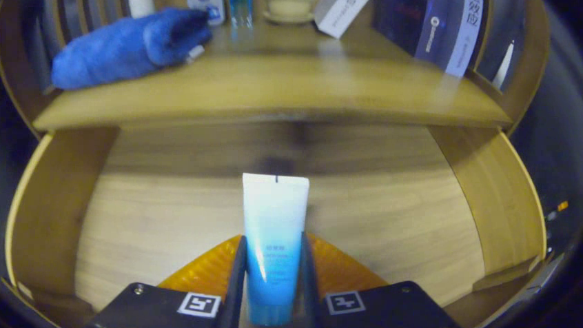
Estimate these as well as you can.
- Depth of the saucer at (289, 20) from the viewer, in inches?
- Its depth is about 11.0 in.
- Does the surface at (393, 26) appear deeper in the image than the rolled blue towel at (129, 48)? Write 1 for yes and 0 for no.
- 1
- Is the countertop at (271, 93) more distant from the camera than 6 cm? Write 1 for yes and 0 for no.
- 1
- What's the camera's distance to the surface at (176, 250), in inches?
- The depth is 7.1 in.
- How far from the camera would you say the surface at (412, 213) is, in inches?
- Depth: 8.8 in.
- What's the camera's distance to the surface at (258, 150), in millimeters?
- The camera is 272 mm from the surface at (258, 150).
